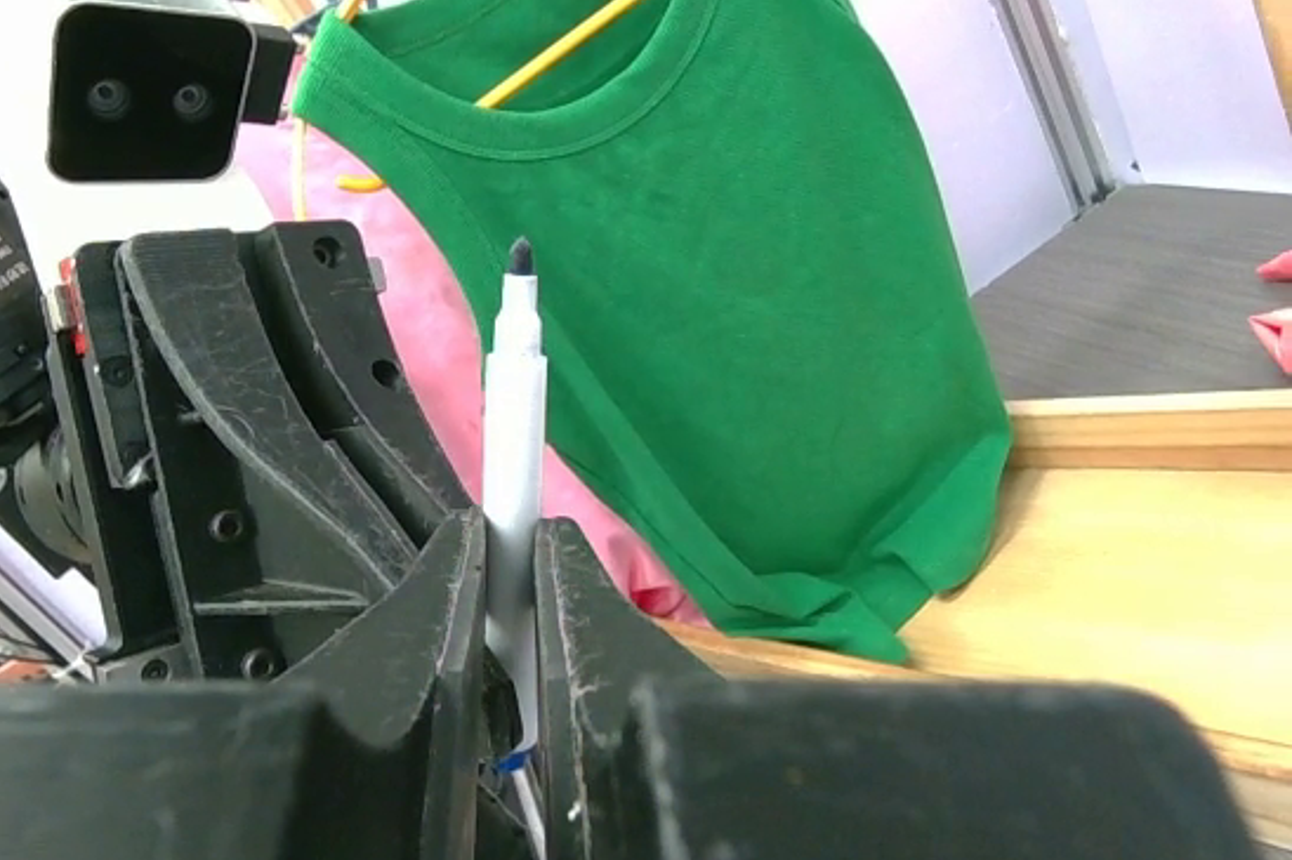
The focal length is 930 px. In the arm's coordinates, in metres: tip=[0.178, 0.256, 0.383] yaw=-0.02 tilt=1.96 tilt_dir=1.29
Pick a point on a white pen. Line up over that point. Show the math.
White pen: at (515, 364)
Spot straight below the gripper: (511, 531)
Offset right in the picture ≈ 0.016 m
Offset up in the picture ≈ -0.001 m
Picture right, in the arm's axes = (cos(yaw), sin(yaw)) = (cos(-0.02), sin(-0.02)) = (1.000, -0.020)
Picture up, in the arm's axes = (-sin(yaw), cos(yaw)) = (0.020, 1.000)
Move = offset right * picture right + offset up * picture up = 0.016 * (1.000, -0.020) + (-0.001) * (0.020, 1.000) = (0.016, -0.001) m
Target = tip + move = (0.178, 0.256) + (0.016, -0.001) = (0.194, 0.255) m
Length of the move = sqrt(0.016^2 + (-0.001)^2) = 0.016 m
Lined up to begin with (within 0.02 m)? 0.016 < 0.02, so yes
